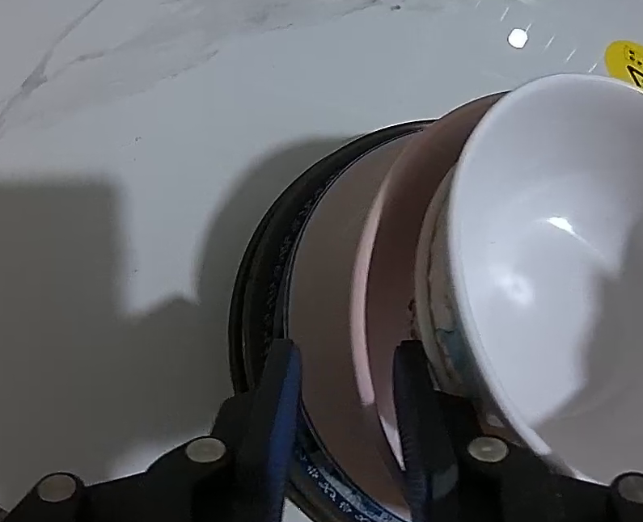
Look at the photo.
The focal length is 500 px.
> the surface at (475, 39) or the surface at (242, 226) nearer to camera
The surface at (242, 226)
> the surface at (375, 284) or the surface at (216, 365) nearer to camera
The surface at (375, 284)
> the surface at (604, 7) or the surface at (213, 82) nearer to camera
The surface at (213, 82)
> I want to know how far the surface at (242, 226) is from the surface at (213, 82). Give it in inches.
3.5 inches
